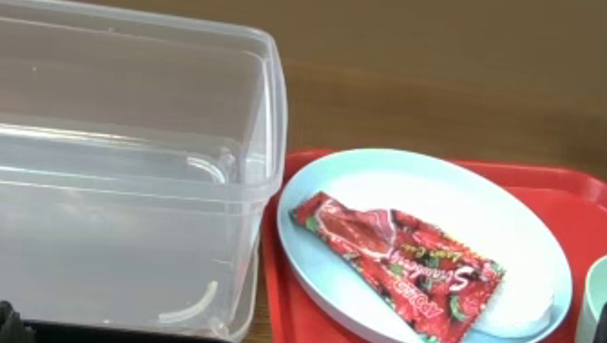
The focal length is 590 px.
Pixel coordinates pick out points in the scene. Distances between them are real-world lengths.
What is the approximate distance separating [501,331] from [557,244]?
3.23 inches

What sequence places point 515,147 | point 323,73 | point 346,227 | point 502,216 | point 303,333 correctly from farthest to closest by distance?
point 323,73, point 515,147, point 502,216, point 346,227, point 303,333

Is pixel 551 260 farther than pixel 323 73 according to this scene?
No

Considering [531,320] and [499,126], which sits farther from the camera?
[499,126]

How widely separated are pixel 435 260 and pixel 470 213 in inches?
3.76

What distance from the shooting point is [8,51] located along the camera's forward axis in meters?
0.39

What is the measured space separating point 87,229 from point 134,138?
0.419 ft

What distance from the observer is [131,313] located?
30.5cm

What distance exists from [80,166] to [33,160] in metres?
0.03

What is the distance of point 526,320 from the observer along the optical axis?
34.5 centimetres

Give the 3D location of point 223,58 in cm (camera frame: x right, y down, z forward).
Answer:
(-5.3, -7.6, 39.1)

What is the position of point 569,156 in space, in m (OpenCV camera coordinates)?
(0.243, -0.014, 0.531)

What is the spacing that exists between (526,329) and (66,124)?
33.1cm

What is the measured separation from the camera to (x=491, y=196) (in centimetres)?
42.1

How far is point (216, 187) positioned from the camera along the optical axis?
287mm

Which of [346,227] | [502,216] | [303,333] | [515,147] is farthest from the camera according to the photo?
[515,147]

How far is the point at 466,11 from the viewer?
1.932ft

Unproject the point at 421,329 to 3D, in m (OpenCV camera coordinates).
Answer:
(0.064, 0.085, 0.326)

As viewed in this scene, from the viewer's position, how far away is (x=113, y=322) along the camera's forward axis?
299 mm

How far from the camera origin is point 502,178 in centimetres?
46.5

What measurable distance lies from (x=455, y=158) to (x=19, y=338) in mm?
435

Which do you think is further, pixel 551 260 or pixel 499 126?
pixel 499 126

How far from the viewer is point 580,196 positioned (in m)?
0.47
